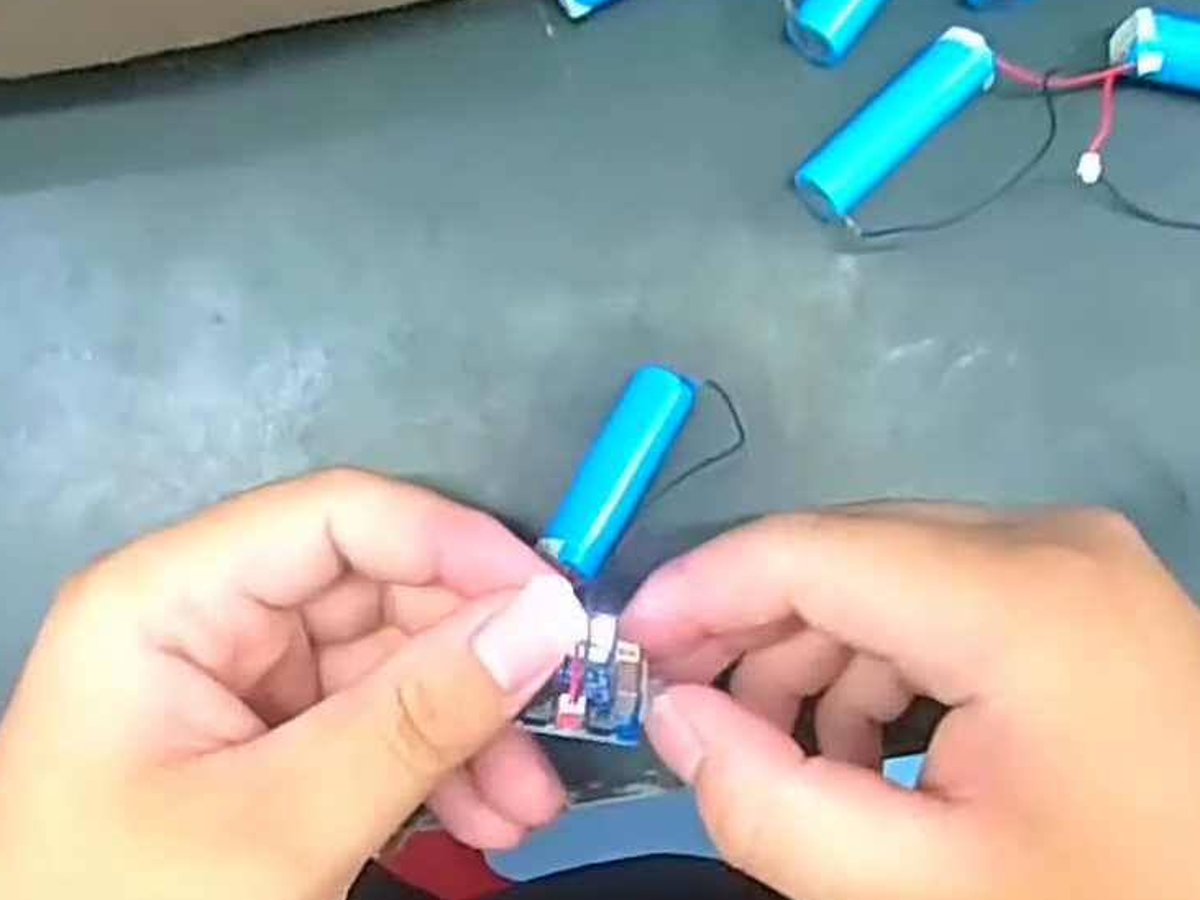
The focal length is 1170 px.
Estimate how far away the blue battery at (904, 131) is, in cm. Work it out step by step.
Edges: (808, 204), (986, 41)
Actual span ≈ 5.4 cm
Span in the image = √((986 - 808)² + (204 - 41)²) = 241 px
Distance from the camera = focal length · actual span / span in the image = 1170 · 5.4 / 241 = 26.2 cm
